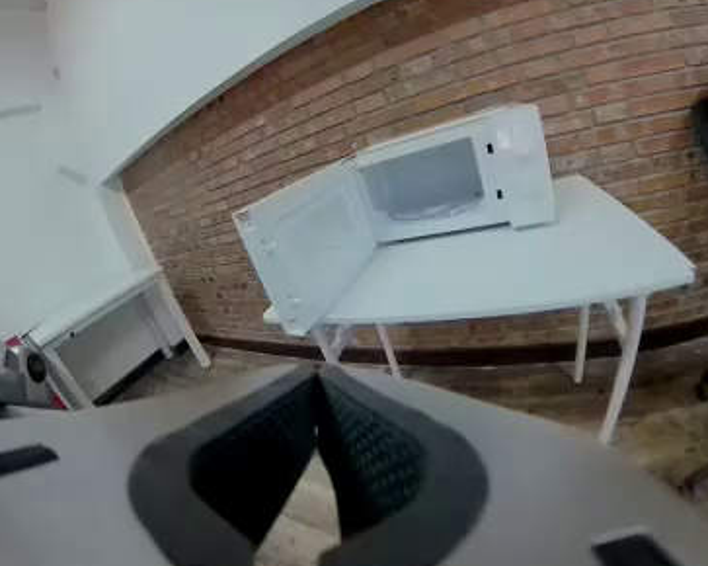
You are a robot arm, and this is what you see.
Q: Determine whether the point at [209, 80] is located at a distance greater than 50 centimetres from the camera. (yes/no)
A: yes
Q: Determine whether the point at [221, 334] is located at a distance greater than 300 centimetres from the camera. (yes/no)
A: no
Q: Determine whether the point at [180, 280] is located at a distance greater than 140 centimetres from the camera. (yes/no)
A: yes
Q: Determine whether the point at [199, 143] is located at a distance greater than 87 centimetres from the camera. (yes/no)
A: yes
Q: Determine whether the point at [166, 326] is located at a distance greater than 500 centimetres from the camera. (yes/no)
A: no
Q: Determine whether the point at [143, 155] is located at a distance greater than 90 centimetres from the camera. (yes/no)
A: yes
